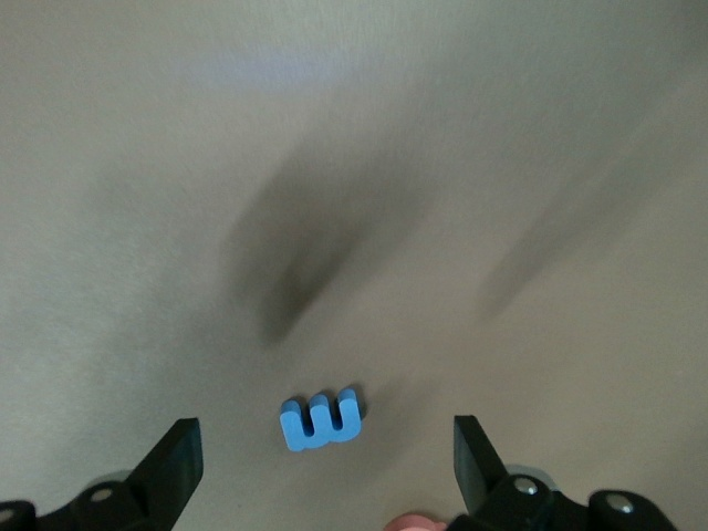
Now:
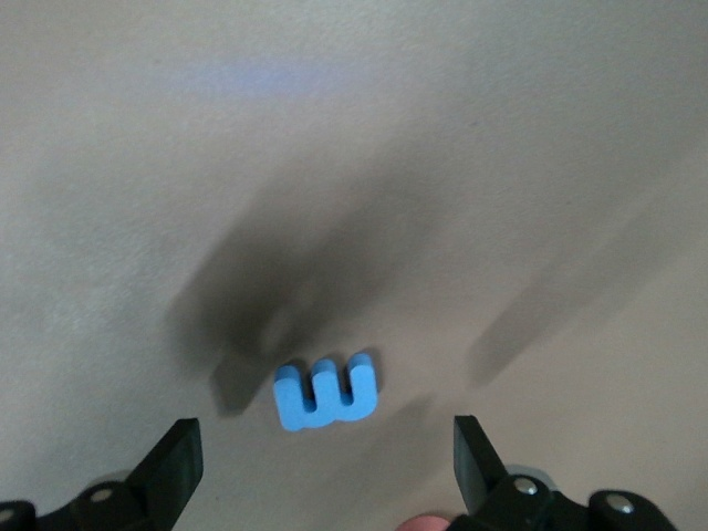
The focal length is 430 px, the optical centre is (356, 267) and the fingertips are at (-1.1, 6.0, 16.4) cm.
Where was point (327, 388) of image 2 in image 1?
[322, 418]
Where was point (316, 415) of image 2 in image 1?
[314, 438]
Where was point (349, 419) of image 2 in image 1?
[340, 440]
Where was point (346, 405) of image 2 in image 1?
[337, 430]
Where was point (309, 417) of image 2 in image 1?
[308, 440]
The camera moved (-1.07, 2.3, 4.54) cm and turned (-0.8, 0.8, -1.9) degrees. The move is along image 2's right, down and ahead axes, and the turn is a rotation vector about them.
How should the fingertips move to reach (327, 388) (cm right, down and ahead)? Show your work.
Same point in image 1: (322, 418)
Lens distortion: small
With the camera's turn undone = (322, 418) rotated by (0.8, -0.8, 1.9) degrees = (311, 410)
Disparity in y = 410 - 388 = 22 px
Pixels from centre = 410 - 267 = 143 px
Depth = (focal length * move down - pixels from centre * move ahead) / disparity = (430 * 2.3 - 143 * 4.54) / 22 = (989 - 649.22) / 22 = 339.78 / 22 = 15.4 cm
Right of the camera = (x - centre x) * depth / focal length = (327 - 356) * 15.4 / 430 = -1.0 cm
Down from the camera = (y - centre y) * depth / focal length = (388 - 267) * 15.4 / 430 = 4.3 cm
Offset = (right, down, depth) - fingertips = (-1.0, 4.3, 15.4) - (-1.1, 6.0, 16.4) = (0.1, -1.7, -1.0) cm
Between the fingers? maybe
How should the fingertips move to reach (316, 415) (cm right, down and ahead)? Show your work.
Same point in image 1: (314, 438)
Lens distortion: small
With the camera's turn undone = (314, 438) rotated by (0.8, -0.8, 1.9) degrees = (303, 430)
Disparity in y = 430 - 415 = 15 px
Pixels from centre = 430 - 267 = 163 px
Depth = (focal length * move down - pixels from centre * move ahead) / disparity = (430 * 2.3 - 163 * 4.54) / 15 = (989 - 740.02) / 15 = 248.98 / 15 = 16.6 cm
Right of the camera = (x - centre x) * depth / focal length = (316 - 356) * 16.6 / 430 = -1.5 cm
Down from the camera = (y - centre y) * depth / focal length = (415 - 267) * 16.6 / 430 = 5.7 cm
Offset = (right, down, depth) - fingertips = (-1.5, 5.7, 16.6) - (-1.1, 6.0, 16.4) = (-0.4, -0.3, 0.2) cm
Between the fingers? yes
